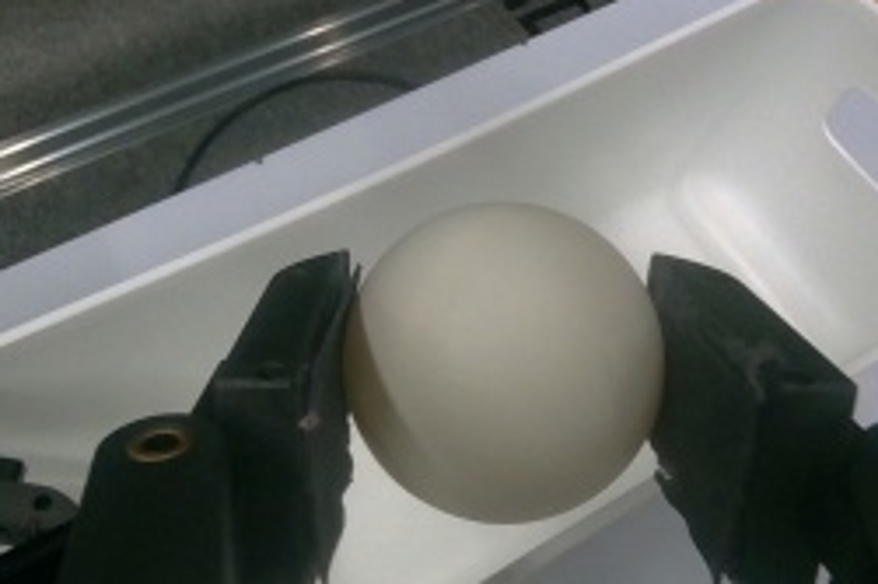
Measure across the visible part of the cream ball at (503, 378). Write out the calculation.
Physical size ≈ 3.8 cm
Endpoints: (503, 204), (503, 522)
Size in the image = 522 - 204 = 318 px
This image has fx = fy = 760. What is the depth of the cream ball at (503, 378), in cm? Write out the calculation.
Distance from the camera = focal length · physical size / size in the image = 760 · 3.8 / 318 = 9.1 cm
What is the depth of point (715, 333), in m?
0.082
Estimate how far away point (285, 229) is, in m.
0.183
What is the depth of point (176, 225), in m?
0.292
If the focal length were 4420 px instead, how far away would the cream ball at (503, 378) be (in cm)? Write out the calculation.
Distance from the camera = focal length · physical size / size in the image = 4420 · 3.8 / 318 = 52.8 cm
